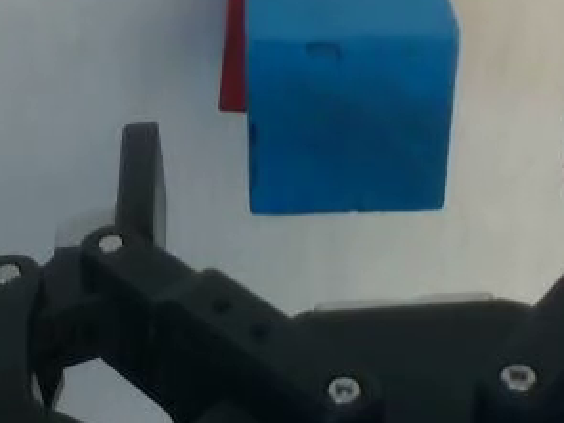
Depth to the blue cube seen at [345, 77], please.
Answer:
27.9 cm
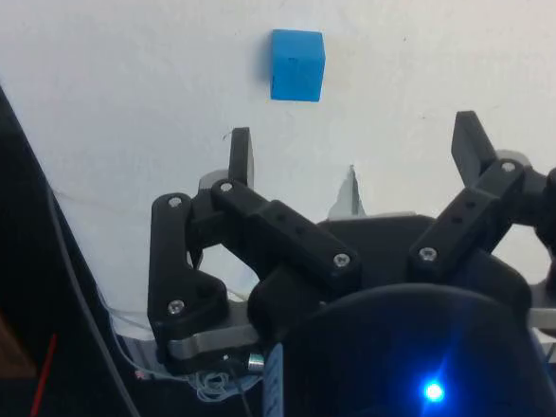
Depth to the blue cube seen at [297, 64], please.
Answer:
54.3 cm
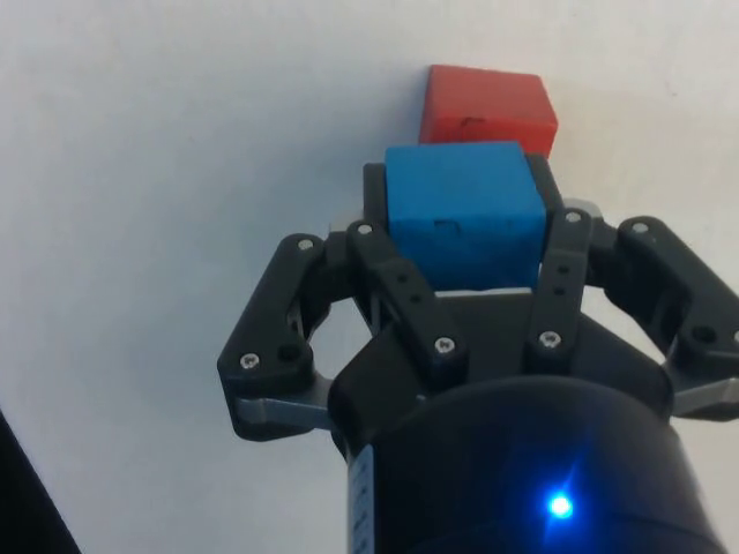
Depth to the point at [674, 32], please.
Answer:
30.7 cm
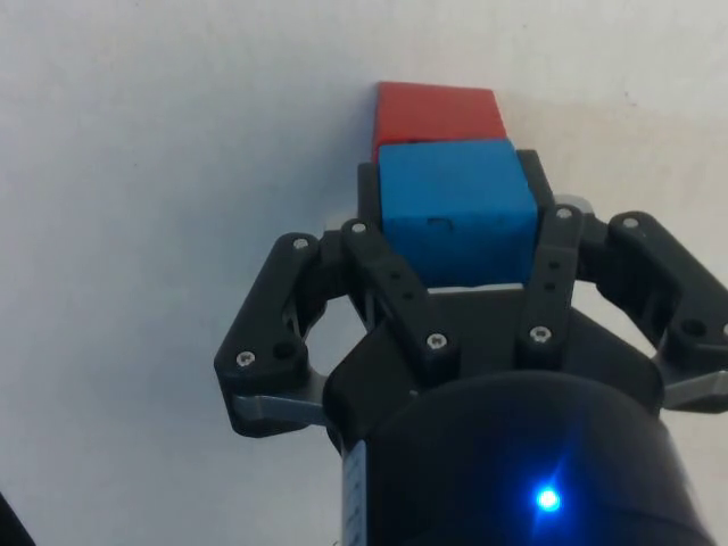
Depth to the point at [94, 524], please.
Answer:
51.1 cm
